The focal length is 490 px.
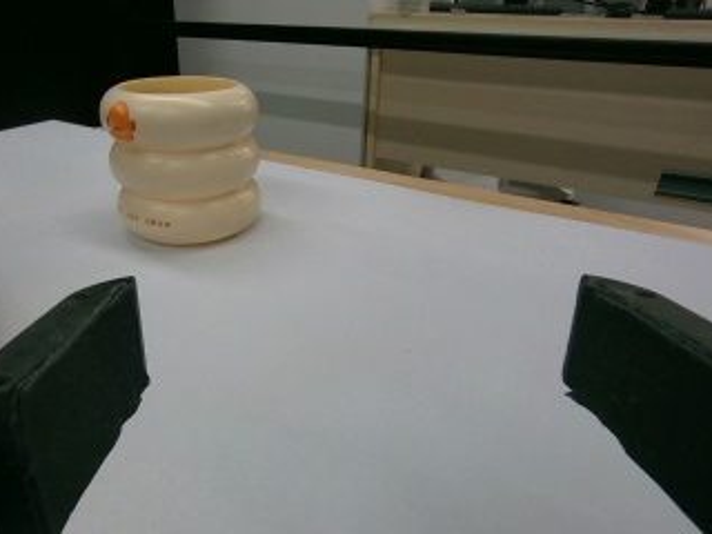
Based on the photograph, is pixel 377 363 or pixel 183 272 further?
pixel 183 272

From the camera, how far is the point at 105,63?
1.221m

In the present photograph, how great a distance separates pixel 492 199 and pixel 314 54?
1.211 meters

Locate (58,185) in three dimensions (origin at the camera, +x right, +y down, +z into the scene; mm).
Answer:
(-267, -73, 412)

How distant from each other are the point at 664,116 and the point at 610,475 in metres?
1.294

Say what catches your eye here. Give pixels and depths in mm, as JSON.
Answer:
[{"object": "cream ringed cup", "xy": [181, 156], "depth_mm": 292}]

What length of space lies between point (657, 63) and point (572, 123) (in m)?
0.384

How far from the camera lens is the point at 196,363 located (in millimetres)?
219

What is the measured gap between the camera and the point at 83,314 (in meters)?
0.075

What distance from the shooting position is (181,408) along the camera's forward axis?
19.5 cm

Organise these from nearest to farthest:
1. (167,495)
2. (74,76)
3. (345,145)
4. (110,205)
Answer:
(167,495), (110,205), (74,76), (345,145)

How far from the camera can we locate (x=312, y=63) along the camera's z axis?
1.516 metres

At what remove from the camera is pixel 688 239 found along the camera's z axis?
0.409 m

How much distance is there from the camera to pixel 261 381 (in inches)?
8.34

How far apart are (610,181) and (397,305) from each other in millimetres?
1272

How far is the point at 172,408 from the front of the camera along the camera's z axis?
194 millimetres

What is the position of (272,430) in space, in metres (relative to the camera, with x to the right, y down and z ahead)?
(-0.033, 0.064, 0.188)

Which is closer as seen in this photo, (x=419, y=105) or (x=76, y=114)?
(x=76, y=114)
